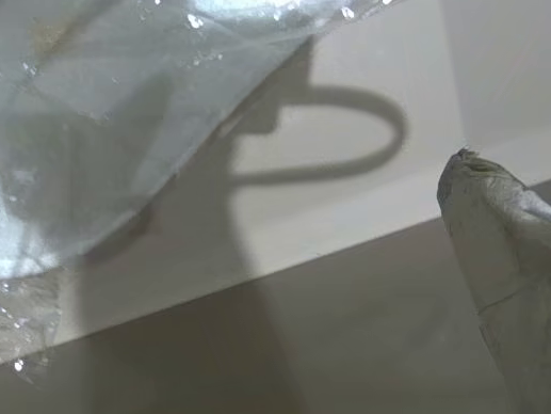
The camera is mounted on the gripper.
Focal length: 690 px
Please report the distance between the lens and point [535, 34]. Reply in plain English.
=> The depth of point [535, 34] is 30.9 centimeters.
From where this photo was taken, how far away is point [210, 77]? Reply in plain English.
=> The distance between the camera and point [210, 77] comes out to 29.0 centimeters.
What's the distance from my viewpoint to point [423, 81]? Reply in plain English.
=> The z-distance from the camera to point [423, 81] is 31.3 centimeters.
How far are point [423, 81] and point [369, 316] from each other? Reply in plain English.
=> The estimated distance from point [369, 316] to point [423, 81] is 11.1 centimeters.
